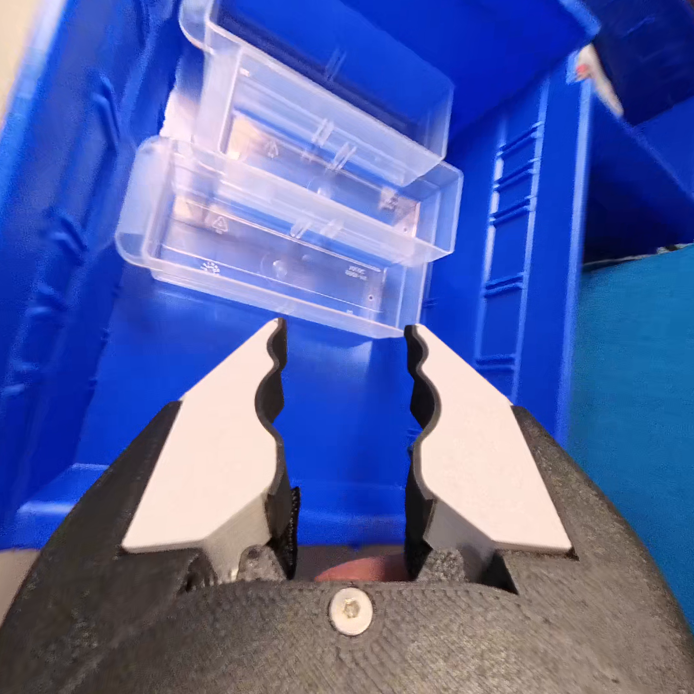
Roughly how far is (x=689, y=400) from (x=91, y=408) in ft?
1.509

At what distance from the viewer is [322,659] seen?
44mm

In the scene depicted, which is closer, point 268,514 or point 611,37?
point 268,514

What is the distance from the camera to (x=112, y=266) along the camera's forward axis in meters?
0.164

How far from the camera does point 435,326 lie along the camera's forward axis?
0.824 feet

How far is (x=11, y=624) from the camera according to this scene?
0.051 metres

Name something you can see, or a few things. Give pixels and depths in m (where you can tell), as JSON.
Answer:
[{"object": "clear drawers", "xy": [284, 228]}, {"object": "bin", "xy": [59, 256], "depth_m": 0.115}]

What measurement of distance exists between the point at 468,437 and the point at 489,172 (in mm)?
218

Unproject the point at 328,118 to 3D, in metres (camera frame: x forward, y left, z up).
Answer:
(0.207, 0.010, 0.126)

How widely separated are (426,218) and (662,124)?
0.481 meters

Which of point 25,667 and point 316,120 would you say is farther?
point 316,120

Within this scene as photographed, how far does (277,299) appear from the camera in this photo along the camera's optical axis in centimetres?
18.3

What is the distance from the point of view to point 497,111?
0.251m

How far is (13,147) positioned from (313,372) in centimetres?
16.1

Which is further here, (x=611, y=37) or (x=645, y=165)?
(x=611, y=37)

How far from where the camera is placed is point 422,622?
0.048 m

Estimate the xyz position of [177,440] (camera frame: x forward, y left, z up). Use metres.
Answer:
(0.081, 0.038, -0.021)

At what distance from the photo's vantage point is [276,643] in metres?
0.046
